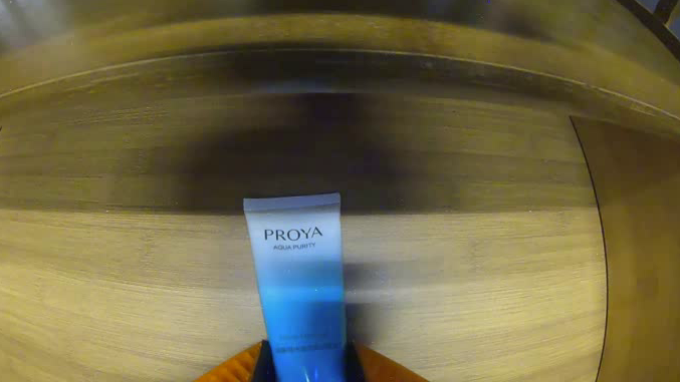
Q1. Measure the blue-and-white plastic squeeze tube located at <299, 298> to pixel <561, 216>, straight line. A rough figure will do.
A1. ~17 centimetres.

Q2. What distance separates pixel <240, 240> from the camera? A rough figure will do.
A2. ~16 centimetres.

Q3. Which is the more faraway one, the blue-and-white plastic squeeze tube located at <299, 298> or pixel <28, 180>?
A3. Pixel <28, 180>.

